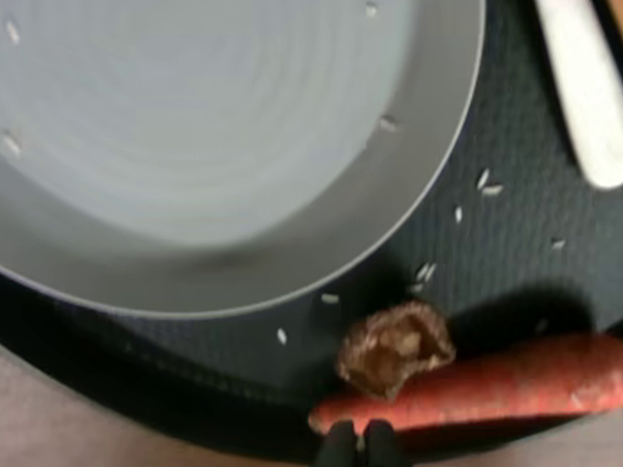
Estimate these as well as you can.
Compare the depth of the point at [367, 453] and the point at [83, 205]; which is closer to the camera? Answer: The point at [367, 453].
Depth of the point at [306, 167] from the viewer? Answer: 8 inches.
Find the depth of the point at [137, 187]. Answer: 8 inches.
how far is it the point at [2, 70] to the point at [367, 453] Answer: 7 inches.
What's the straight distance from the point at [480, 70] over to the point at [83, 205]? Answer: 6 inches.
